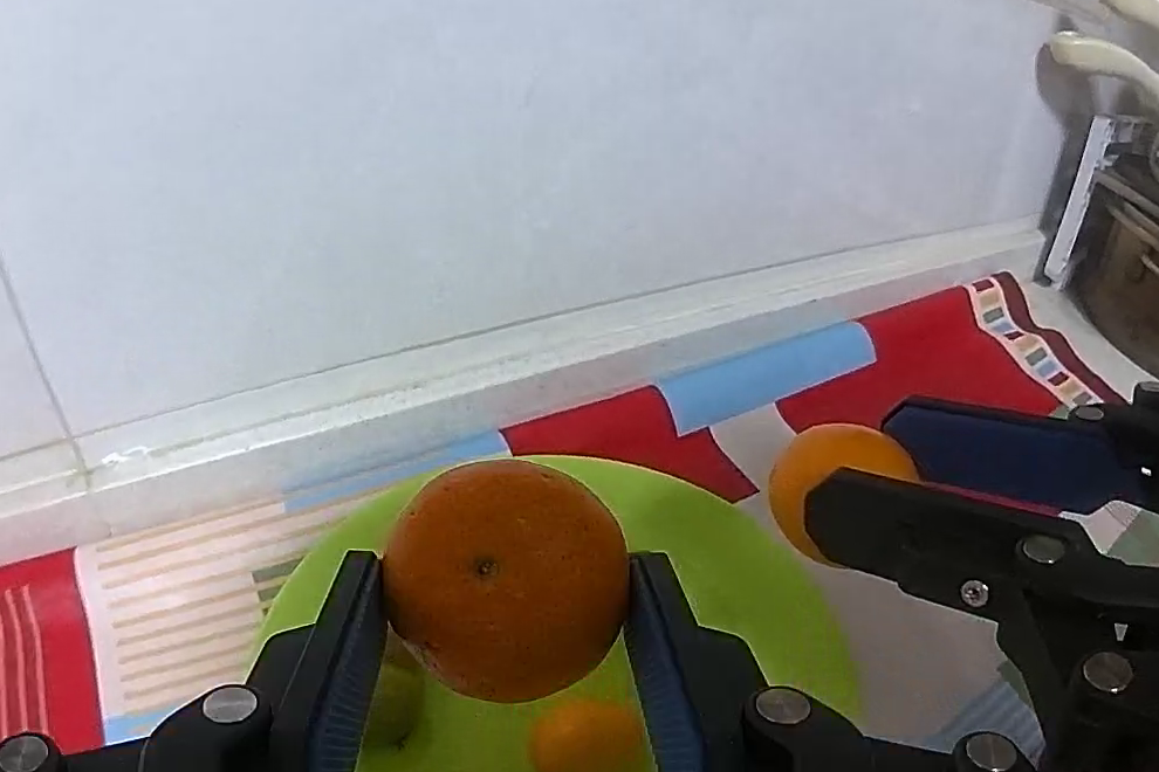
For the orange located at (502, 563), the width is 37 millimetres.
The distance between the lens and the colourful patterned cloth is 245 millimetres.
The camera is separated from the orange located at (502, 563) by 99 millimetres.
